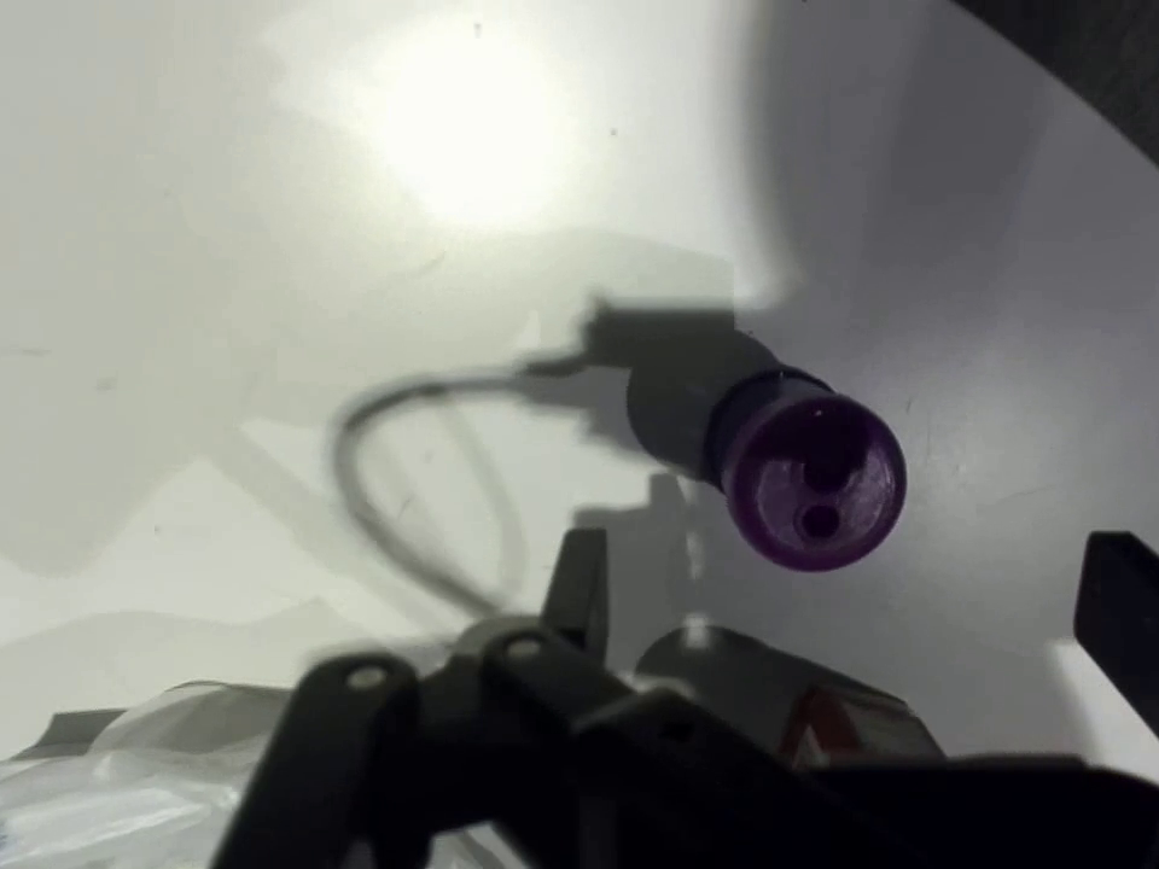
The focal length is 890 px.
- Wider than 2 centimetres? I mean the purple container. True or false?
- True
